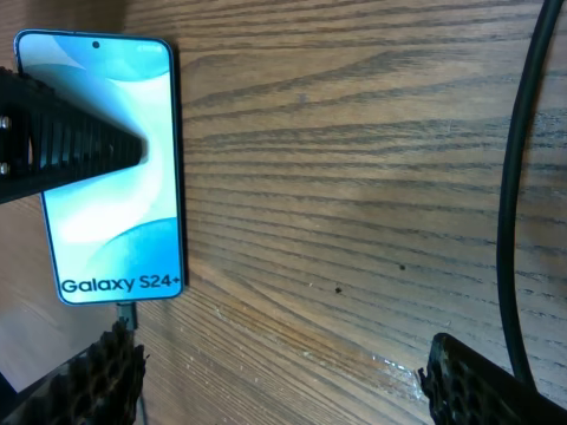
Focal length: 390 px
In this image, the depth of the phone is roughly 222 mm.
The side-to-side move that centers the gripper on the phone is 105 mm left.
